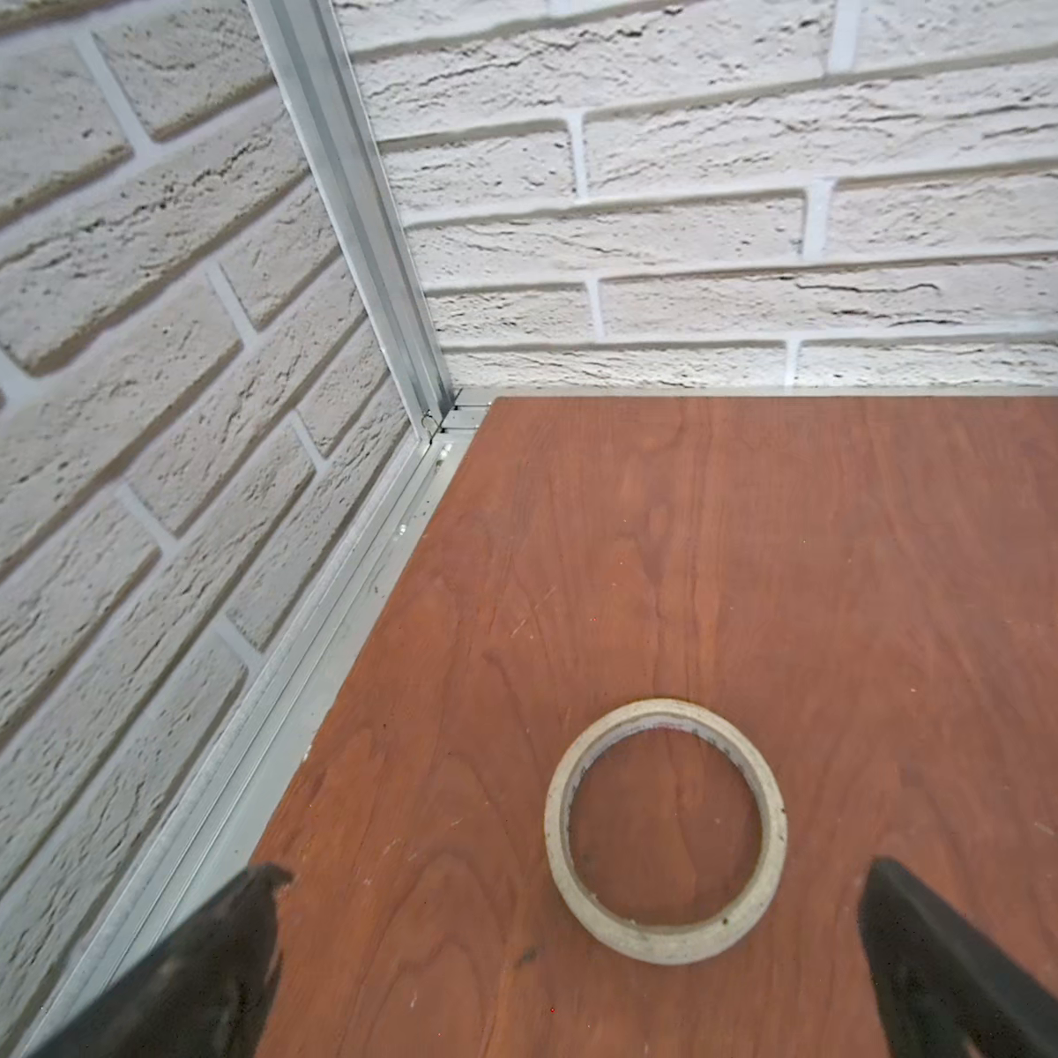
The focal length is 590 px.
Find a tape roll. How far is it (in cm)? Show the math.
Position in the image: (664, 945)
Opposite edges: (578, 919), (753, 744)
Size in the image = √((753 - 578)² + (919 - 744)²) = 247 px
True size ≈ 9.3 cm
Depth = focal length × true size / size in the image = 590 × 9.3 / 247 = 22.2 cm
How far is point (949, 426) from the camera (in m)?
0.369
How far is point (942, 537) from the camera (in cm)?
31.3
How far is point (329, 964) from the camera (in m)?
0.233
